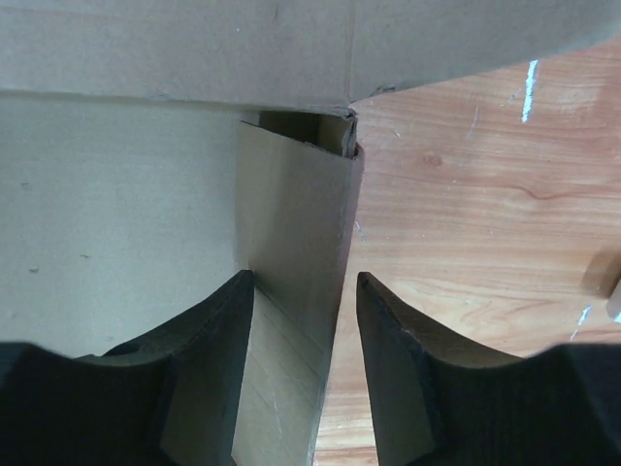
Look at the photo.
Which of these two is further from the camera: the surface at (x=309, y=325), the surface at (x=434, y=424)?
The surface at (x=309, y=325), it's more distant.
Could you estimate how far the surface at (x=250, y=206) is from the camera (millimetres)?
That's 150 mm.
Between the surface at (x=317, y=296) and the surface at (x=186, y=252), which is further from where the shot was taken?
The surface at (x=186, y=252) is further.
How much distance separates the camera from the surface at (x=364, y=128) (millimetres)?
Roughly 153 mm from the viewpoint.
How far away from the viewer does the surface at (x=489, y=118) sit (millimetres)?
Its depth is about 158 mm.
Based on this photo, what's the distance between the surface at (x=309, y=325) and the surface at (x=364, y=128) (millimetres)?
Somewhere around 81 mm.
